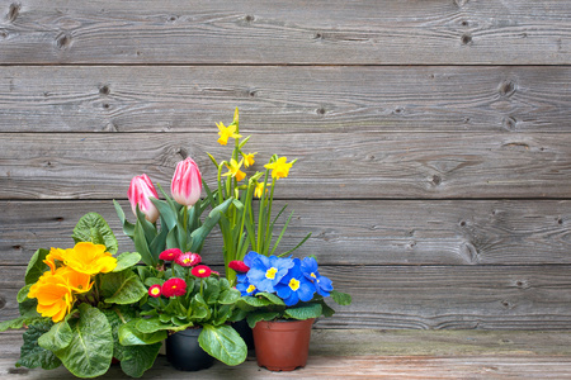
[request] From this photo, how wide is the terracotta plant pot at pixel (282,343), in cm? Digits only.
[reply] 9.0
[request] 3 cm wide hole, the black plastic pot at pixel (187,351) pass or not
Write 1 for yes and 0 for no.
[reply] 0
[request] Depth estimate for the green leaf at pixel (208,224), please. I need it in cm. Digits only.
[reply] 123.3
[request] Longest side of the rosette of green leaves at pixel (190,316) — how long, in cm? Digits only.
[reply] 17.4
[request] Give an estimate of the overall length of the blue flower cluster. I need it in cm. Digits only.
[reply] 15.1
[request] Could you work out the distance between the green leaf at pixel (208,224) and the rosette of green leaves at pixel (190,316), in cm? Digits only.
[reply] 17.3
